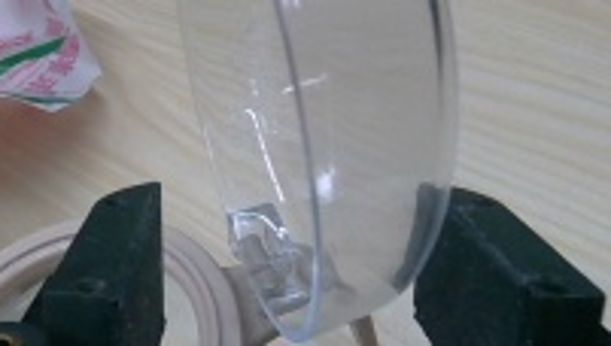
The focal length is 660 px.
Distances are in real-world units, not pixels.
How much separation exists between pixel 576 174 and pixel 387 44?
20.8cm

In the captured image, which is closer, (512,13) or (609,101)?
(609,101)

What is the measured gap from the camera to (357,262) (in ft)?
0.255

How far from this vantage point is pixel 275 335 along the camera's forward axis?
0.142 metres

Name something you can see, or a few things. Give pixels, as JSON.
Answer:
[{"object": "clear lid", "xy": [305, 74]}]

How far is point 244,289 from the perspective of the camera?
0.147 meters

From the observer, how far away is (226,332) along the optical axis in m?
0.137

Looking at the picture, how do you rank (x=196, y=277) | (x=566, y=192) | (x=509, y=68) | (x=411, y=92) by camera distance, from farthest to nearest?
(x=509, y=68) → (x=566, y=192) → (x=196, y=277) → (x=411, y=92)

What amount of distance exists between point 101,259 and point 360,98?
0.119ft

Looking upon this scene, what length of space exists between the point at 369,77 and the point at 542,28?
26.9cm

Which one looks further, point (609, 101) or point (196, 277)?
point (609, 101)

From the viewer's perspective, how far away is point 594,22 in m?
0.320

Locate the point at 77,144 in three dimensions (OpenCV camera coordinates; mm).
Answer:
(-113, -14, 317)

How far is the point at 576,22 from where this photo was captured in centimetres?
32.2

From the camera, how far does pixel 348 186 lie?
84mm

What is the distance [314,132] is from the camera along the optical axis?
80 mm

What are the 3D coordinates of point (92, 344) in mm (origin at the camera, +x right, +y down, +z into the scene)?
(-23, 19, 69)

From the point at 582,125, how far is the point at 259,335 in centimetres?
19.2
